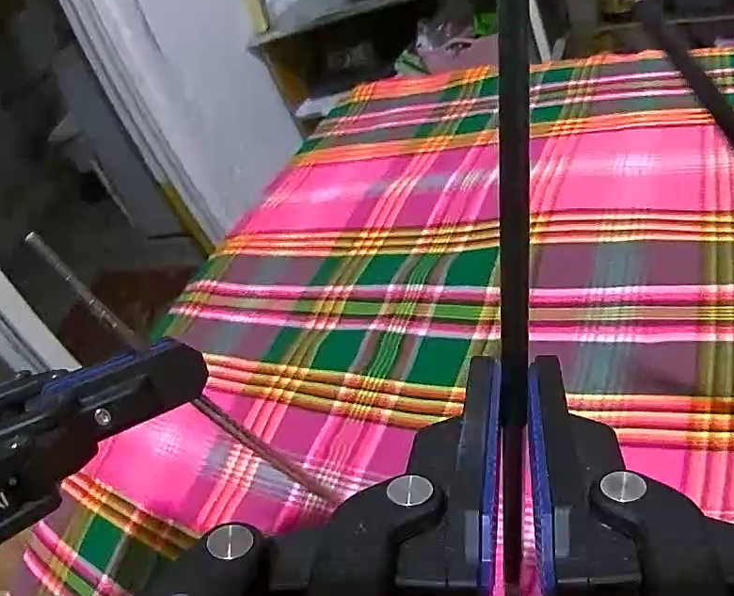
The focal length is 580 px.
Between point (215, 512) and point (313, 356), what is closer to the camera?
point (215, 512)

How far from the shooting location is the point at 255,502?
13.24 inches

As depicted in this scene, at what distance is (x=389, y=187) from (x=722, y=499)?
0.383 m

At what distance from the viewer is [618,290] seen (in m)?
0.320

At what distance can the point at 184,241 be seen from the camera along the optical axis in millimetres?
2134

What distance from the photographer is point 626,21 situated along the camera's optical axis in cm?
129.6

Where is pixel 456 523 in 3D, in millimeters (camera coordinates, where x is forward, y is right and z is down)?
(77, 11, 32)

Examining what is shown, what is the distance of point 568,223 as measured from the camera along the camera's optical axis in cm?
37.2

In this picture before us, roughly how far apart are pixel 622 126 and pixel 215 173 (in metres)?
1.200

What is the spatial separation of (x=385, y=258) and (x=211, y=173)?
1.118 m

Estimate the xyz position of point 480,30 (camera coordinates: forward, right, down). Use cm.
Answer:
(120.5, 24.1, -60.8)

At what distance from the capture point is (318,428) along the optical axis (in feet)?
1.167

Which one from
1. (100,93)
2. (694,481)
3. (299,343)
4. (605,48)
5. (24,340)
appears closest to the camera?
(694,481)

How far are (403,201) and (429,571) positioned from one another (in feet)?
1.426

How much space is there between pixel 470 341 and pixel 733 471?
175 mm

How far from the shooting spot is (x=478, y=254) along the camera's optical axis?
397 mm

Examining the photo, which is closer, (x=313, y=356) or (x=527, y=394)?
(x=527, y=394)

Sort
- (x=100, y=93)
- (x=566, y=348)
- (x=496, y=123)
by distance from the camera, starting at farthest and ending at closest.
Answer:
1. (x=100, y=93)
2. (x=496, y=123)
3. (x=566, y=348)

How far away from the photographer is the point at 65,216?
2890 millimetres

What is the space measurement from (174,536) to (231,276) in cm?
25.1

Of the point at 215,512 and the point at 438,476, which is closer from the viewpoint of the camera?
the point at 438,476

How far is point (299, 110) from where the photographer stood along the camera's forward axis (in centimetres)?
158.0

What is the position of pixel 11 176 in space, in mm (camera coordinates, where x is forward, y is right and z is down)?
(2609, -1925, -548)
